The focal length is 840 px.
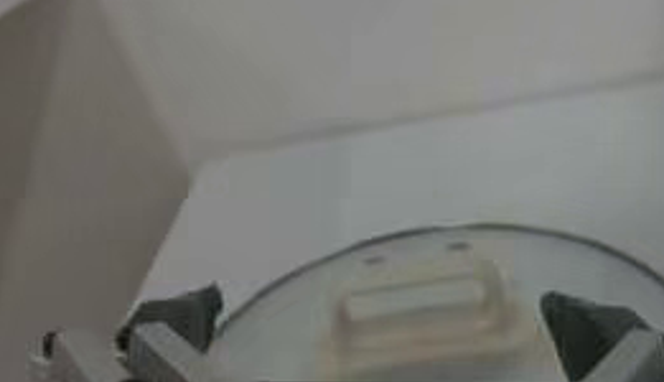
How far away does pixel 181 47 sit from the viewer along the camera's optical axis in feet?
2.394

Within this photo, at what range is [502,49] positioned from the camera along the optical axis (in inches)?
27.56

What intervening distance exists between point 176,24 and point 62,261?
0.277 meters

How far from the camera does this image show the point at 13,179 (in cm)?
80.7

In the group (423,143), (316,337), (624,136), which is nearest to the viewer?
(316,337)

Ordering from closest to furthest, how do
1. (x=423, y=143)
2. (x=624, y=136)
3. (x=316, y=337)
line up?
1. (x=316, y=337)
2. (x=624, y=136)
3. (x=423, y=143)

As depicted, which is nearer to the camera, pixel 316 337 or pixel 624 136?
pixel 316 337

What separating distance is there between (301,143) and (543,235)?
27.6 cm

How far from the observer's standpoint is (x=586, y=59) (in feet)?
2.285

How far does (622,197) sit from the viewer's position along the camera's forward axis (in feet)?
1.812

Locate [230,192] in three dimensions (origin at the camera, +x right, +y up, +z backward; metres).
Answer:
(-0.081, 0.001, -0.680)

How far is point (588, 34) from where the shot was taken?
68.6 centimetres

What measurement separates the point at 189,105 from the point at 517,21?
298 mm

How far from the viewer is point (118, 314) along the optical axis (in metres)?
0.866

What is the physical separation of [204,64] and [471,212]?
0.950 feet

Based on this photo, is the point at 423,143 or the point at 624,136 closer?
the point at 624,136

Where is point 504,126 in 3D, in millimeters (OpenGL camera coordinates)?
(142, 54, -681)

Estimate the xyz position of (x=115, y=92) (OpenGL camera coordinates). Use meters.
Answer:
(-0.195, 0.090, -0.756)

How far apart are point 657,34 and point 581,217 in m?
0.229

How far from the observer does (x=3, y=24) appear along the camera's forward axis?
2.418 ft

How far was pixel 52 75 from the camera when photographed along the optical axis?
0.755m

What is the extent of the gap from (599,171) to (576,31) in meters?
0.158
